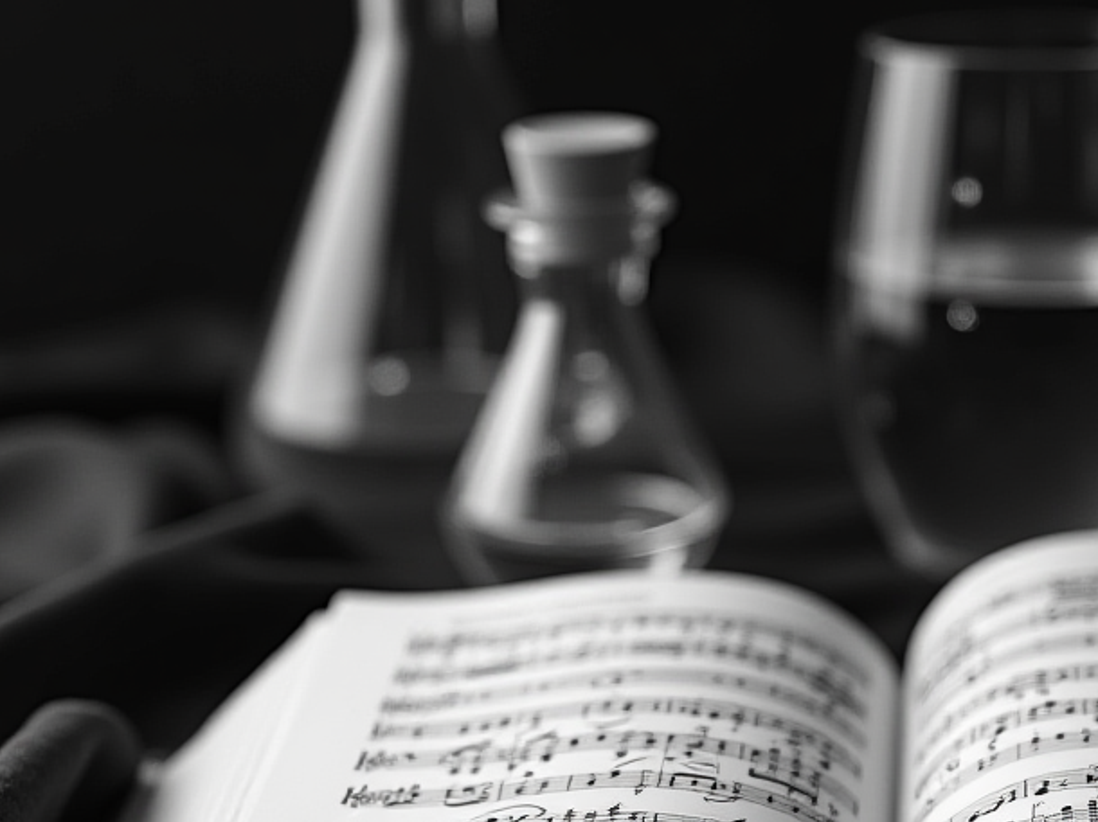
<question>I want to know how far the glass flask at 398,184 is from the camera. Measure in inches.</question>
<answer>Close to 35.3 in.</answer>
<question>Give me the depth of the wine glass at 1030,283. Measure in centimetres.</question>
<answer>The depth is 82.5 cm.</answer>
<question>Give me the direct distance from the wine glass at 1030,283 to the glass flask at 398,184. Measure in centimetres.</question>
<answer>That's roughly 17.5 cm.</answer>
